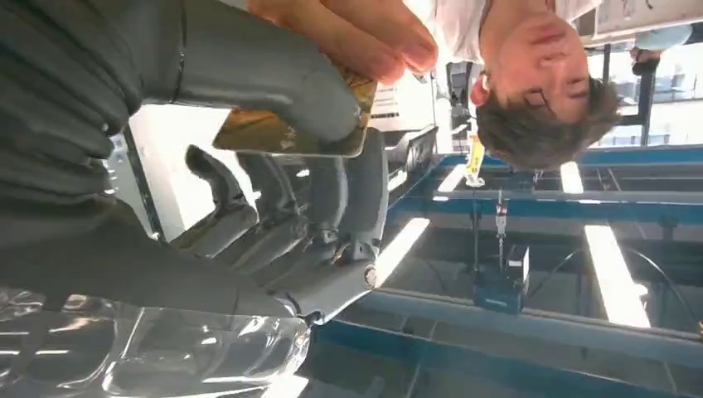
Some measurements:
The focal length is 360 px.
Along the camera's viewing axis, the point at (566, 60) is 504 millimetres out.
